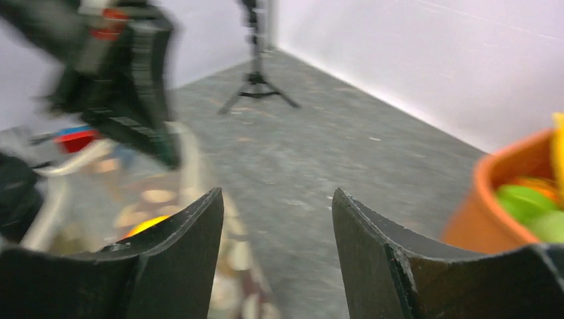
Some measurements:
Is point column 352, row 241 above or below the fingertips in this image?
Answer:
Below
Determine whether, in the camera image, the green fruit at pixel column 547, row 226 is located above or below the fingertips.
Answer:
Below
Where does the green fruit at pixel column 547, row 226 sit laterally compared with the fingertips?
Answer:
Right by 29.7 centimeters
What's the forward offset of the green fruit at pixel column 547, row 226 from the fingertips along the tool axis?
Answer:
6.2 centimeters
